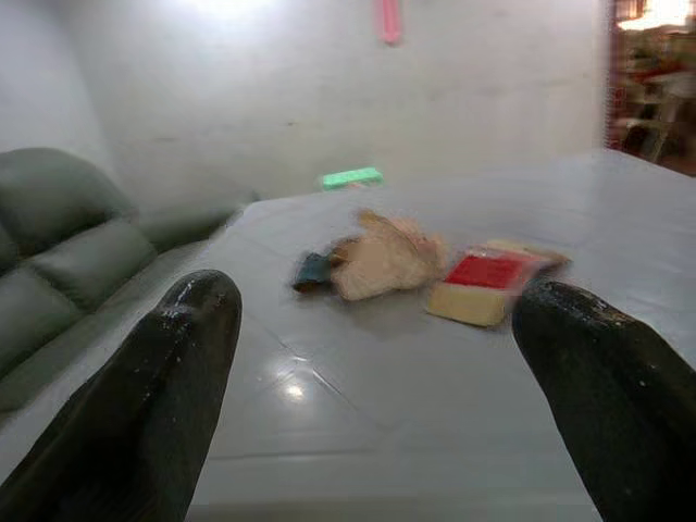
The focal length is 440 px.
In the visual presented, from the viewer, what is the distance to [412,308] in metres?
0.421

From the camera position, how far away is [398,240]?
43.6 centimetres

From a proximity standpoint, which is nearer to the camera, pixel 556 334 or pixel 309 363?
pixel 556 334

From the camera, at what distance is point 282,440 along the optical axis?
0.941ft

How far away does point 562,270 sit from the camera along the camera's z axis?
44.3 cm

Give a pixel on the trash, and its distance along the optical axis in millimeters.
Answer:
(382, 255), 427 millimeters

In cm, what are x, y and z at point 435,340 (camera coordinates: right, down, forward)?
(6.9, 6.7, 36.5)

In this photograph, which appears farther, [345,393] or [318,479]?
[345,393]

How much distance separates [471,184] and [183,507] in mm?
852

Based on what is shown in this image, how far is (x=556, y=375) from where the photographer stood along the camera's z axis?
8.6 centimetres

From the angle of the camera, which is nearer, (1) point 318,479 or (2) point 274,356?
(1) point 318,479

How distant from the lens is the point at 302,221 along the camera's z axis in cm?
81.3

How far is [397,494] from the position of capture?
236mm

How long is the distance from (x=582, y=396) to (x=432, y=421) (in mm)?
217

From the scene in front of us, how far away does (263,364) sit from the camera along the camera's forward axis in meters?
0.374

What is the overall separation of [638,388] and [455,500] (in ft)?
0.630

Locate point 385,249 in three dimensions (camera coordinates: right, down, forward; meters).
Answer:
(0.032, -0.010, 0.429)
